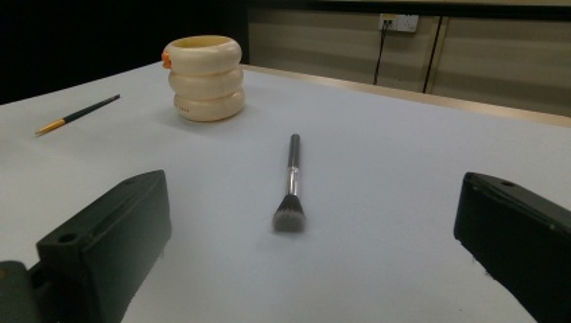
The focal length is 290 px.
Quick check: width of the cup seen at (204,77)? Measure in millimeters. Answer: 98
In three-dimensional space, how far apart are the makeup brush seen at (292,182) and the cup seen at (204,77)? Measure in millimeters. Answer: 193
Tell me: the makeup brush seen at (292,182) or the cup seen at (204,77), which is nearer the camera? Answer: makeup brush
